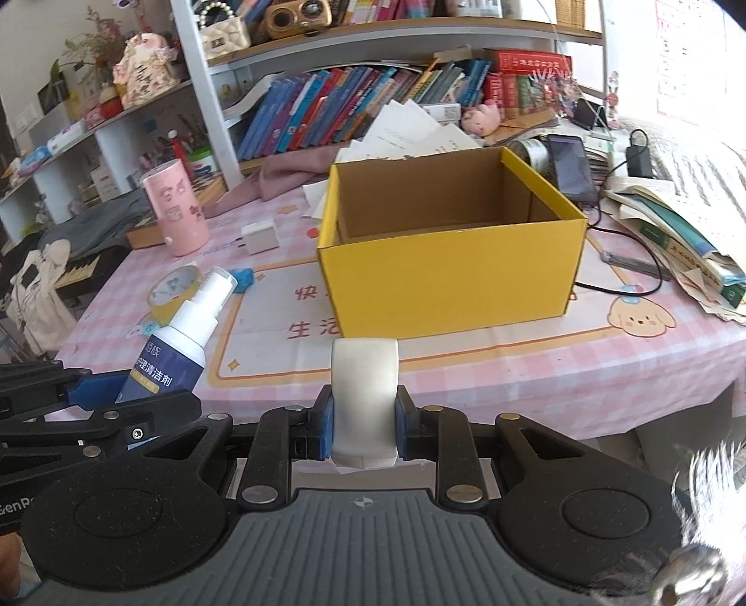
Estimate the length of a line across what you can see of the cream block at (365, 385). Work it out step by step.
Real span ~ 5.3 cm
Endpoints: (365, 338), (365, 469)
Apparent span = 469 - 338 = 131 px
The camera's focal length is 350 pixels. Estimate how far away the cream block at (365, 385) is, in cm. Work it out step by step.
Depth = focal length * real span / apparent span = 350 * 5.3 / 131 = 14.2 cm
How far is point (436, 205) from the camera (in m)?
0.468
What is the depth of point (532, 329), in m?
0.327
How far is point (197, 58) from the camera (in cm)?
55.0
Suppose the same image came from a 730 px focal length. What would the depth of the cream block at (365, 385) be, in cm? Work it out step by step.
Depth = focal length * real span / apparent span = 730 * 5.3 / 131 = 29.5 cm
